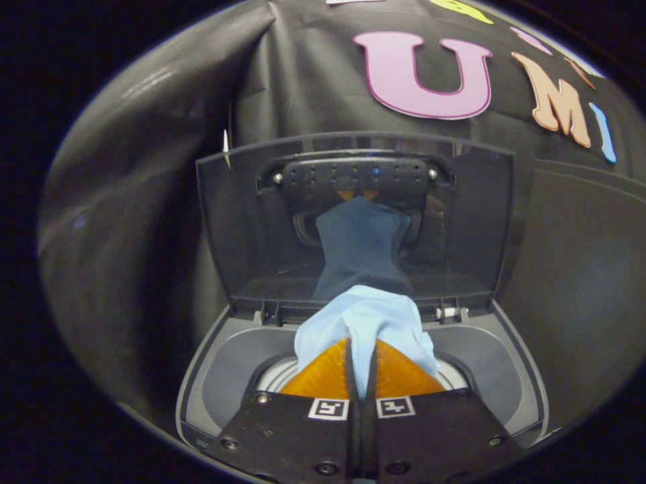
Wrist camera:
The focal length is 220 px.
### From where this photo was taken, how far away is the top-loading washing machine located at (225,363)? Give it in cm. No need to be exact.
19 cm.

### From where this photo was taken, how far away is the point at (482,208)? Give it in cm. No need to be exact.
19 cm.

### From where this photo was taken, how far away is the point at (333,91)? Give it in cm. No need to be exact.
36 cm.

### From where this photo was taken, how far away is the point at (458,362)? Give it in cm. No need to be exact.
18 cm.

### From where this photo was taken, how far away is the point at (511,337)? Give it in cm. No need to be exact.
14 cm.

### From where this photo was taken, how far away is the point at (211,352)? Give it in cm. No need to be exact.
19 cm.

